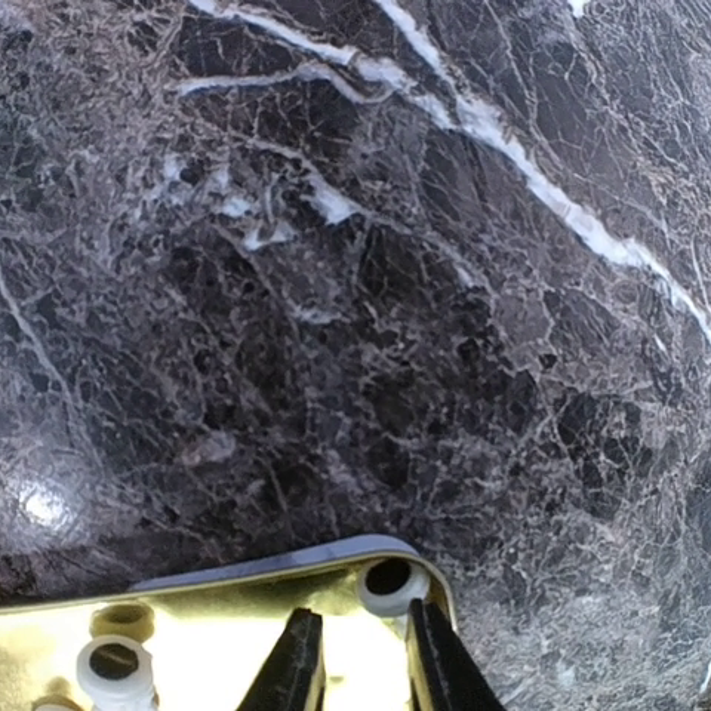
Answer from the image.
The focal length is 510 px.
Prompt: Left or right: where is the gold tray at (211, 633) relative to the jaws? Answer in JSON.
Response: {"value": "left"}

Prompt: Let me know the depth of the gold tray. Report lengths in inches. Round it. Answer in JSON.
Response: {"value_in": 4}

